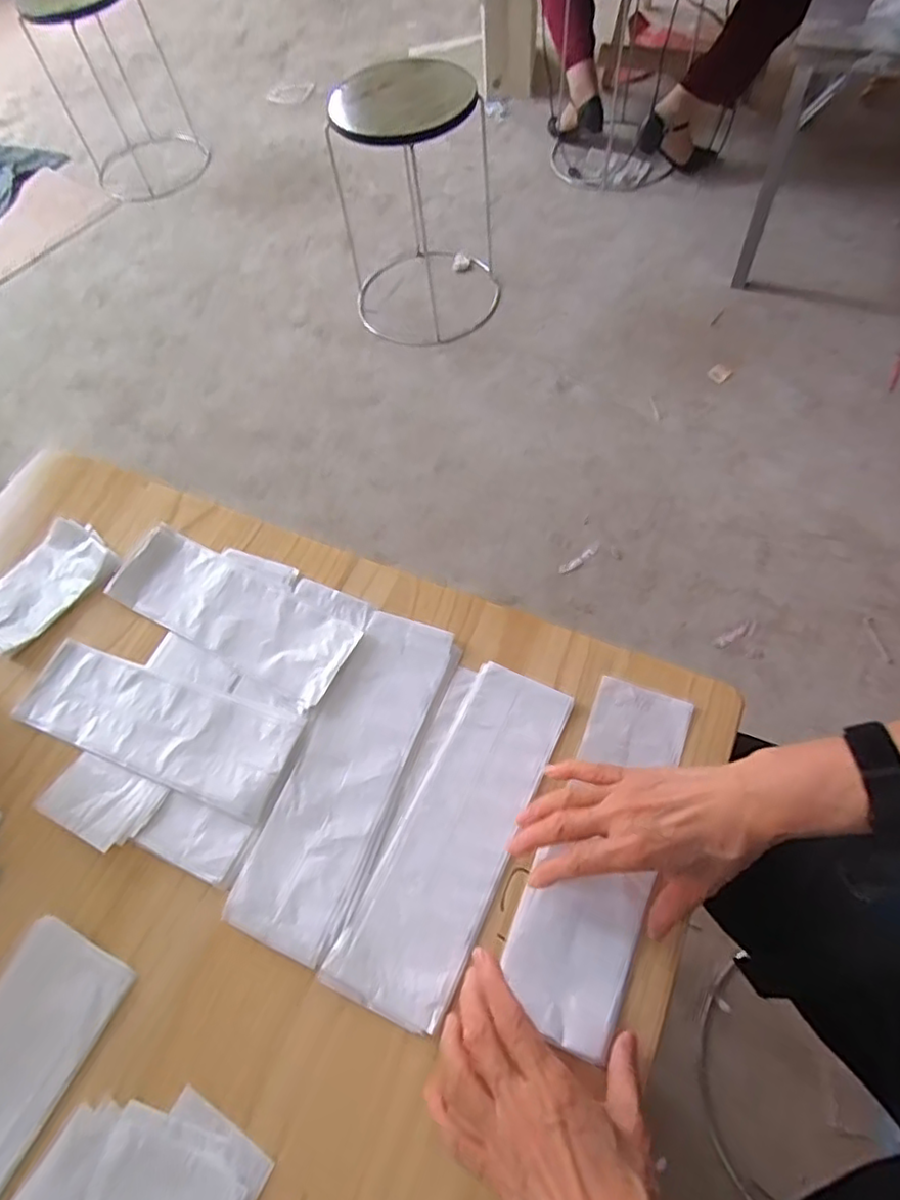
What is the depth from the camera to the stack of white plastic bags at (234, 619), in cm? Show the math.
Opposite edges: (140, 543), (339, 670)
True size parallel to the image plane ~ 21.4 cm
Size in pixels = sqrt((339 - 140)**2 + (670 - 543)**2) = 236 px
Focal length ~ 630 px
Distance = focal length * true size / size in pixels = 630 * 21.4 / 236 = 57.1 cm
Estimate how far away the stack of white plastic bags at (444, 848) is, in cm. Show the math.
Opposite edges: (543, 685), (371, 1011)
True size parallel to the image plane ~ 27.6 cm
Size in pixels = sqrt((543 - 371)**2 + (1011 - 685)**2) = 369 px
Distance = focal length * true size / size in pixels = 630 * 27.6 / 369 = 47.1 cm
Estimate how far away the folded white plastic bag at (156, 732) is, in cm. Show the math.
Opposite edges: (44, 671), (282, 775)
True size parallel to the image plane ~ 21.7 cm
Size in pixels = sqrt((282 - 44)**2 + (775 - 671)**2) = 260 px
Distance = focal length * true size / size in pixels = 630 * 21.7 / 260 = 52.6 cm
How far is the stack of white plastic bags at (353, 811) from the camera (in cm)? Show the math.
Opposite edges: (424, 624), (269, 946)
True size parallel to the image plane ~ 28.1 cm
Size in pixels = sqrt((424 - 269)**2 + (946 - 624)**2) = 357 px
Distance = focal length * true size / size in pixels = 630 * 28.1 / 357 = 49.6 cm
